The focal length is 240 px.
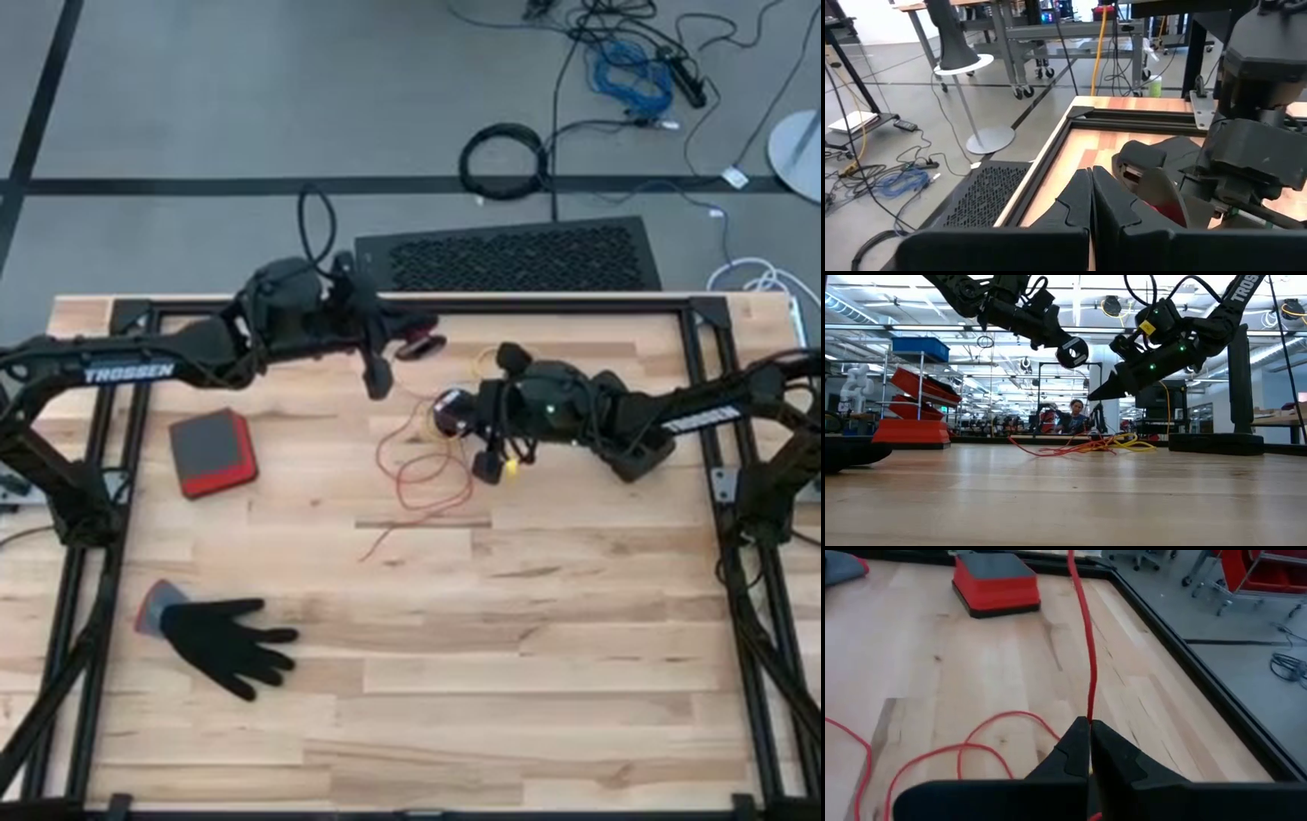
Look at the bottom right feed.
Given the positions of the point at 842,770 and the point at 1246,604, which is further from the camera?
the point at 1246,604

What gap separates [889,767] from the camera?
0.184 m

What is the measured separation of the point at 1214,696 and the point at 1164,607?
2.347m

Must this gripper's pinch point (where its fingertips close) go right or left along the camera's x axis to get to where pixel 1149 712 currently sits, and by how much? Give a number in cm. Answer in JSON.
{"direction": "right", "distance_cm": 8.3}

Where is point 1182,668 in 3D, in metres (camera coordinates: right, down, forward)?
(0.166, -0.026, 0.349)

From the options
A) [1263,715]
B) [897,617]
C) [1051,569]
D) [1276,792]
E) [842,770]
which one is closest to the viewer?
[1276,792]

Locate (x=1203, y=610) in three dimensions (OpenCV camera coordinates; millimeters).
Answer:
(1411, -789, 2505)

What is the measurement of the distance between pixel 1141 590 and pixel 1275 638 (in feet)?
4.501

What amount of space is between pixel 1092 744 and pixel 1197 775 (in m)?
0.189

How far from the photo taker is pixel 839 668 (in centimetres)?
24.1

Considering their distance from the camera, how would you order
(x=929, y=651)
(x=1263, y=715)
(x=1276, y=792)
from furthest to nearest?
(x=1263, y=715) → (x=929, y=651) → (x=1276, y=792)

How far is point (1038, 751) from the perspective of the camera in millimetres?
216

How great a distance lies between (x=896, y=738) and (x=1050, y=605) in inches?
11.89

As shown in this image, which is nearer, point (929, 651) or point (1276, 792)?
point (1276, 792)

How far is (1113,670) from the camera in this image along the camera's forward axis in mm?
319

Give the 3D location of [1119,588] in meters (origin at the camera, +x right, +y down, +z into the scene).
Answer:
(0.110, -0.207, 0.510)

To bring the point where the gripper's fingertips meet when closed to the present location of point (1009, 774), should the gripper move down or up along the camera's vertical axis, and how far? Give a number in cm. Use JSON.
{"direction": "down", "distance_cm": 5.3}

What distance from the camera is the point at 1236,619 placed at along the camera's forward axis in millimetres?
2494

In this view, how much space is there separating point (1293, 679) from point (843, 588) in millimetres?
2540

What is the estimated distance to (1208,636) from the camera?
2.111 meters

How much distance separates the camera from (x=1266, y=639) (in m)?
2.280

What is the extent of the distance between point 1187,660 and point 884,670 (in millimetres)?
370

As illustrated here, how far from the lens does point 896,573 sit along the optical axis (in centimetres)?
39.6

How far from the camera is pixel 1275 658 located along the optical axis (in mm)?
2017

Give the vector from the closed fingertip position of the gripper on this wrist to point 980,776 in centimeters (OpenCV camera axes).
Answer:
(-7.9, 5.3, 8.2)

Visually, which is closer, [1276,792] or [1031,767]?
[1276,792]

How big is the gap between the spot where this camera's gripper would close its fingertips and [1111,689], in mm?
187
